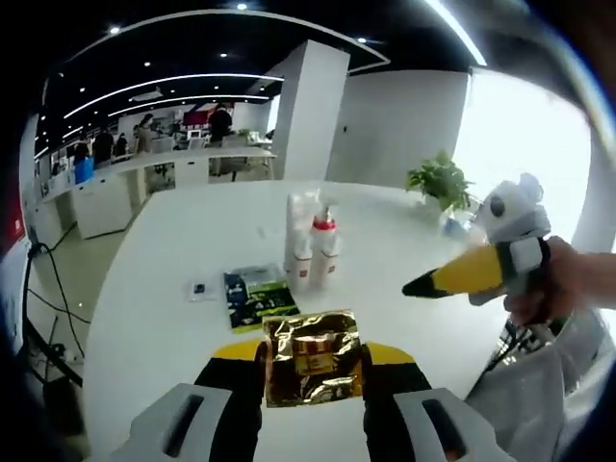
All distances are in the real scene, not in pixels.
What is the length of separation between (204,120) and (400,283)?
4.911m

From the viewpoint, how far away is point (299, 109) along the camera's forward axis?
212.6cm

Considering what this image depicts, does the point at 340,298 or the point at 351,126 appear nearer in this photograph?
the point at 340,298

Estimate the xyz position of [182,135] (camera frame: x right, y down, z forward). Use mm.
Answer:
(-3039, -2675, 3353)

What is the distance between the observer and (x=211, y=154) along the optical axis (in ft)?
6.349

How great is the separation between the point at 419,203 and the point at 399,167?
5.784ft

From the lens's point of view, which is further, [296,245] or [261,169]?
[261,169]

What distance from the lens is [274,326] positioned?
0.107 metres

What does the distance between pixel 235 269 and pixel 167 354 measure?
9.09 inches

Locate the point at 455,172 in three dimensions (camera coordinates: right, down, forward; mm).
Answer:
(719, -406, 803)

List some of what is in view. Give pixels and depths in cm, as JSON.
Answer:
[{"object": "crinkled gold foil sachet", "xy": [314, 367], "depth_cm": 9.2}, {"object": "smooth white bench", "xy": [174, 319], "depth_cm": 27.2}, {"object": "flat green-black packet", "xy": [259, 295], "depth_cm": 35.4}]

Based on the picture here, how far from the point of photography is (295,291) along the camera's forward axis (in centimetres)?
37.4

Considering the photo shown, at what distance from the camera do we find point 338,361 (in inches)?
3.72

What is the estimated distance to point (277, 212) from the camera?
2.263 feet

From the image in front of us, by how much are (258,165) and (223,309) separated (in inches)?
138.35

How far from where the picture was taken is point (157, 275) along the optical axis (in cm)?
34.0

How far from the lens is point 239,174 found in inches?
120.25
